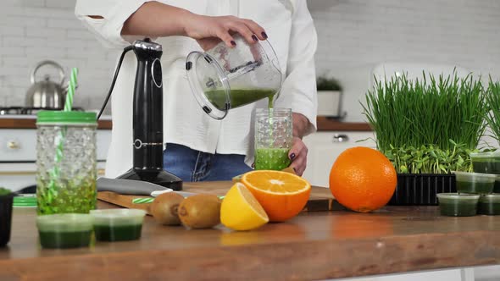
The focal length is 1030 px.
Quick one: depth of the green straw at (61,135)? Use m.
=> 1.276 metres.
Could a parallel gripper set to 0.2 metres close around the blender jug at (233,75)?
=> Yes.
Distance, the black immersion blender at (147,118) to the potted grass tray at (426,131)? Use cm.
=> 46.7 centimetres.
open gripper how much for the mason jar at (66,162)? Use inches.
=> 2.9 inches.
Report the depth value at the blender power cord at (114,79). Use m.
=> 1.820 metres.
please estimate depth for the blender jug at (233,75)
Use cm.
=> 167.3 centimetres.
